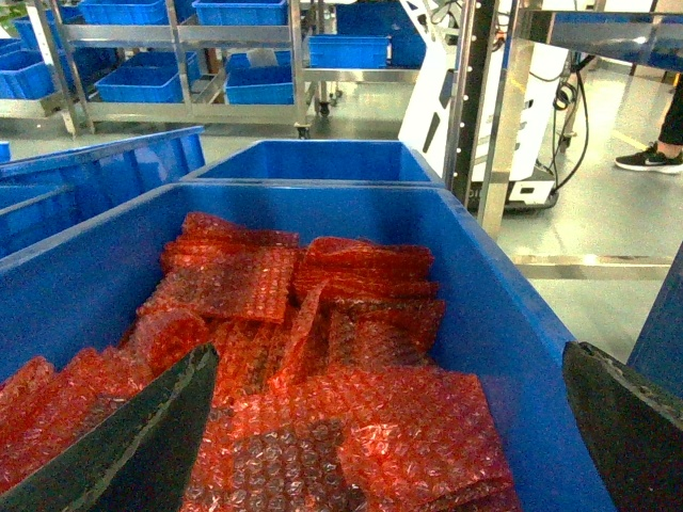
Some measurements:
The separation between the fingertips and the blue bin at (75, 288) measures 335 mm.
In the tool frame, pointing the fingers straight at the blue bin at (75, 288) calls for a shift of 233 mm left and 121 mm down.
